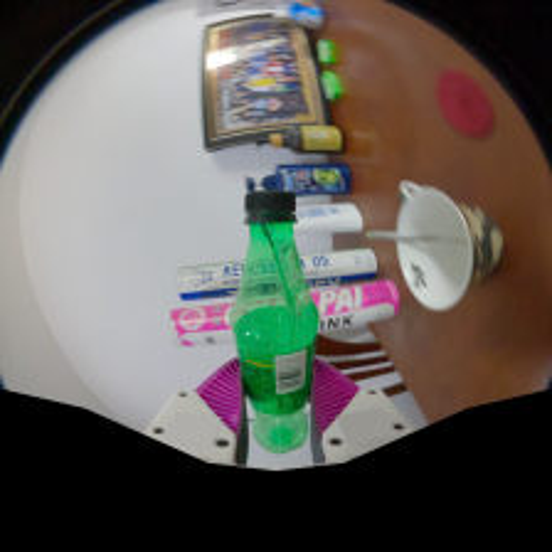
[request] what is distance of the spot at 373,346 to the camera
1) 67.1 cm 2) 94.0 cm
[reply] 1
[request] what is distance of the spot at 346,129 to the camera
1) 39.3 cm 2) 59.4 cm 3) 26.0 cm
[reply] 1
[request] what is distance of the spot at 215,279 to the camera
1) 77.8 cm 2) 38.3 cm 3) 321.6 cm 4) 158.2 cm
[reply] 2
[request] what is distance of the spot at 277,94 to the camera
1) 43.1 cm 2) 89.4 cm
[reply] 1
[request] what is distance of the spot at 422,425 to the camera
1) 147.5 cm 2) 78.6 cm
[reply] 2
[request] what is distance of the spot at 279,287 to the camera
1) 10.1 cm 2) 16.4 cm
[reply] 1
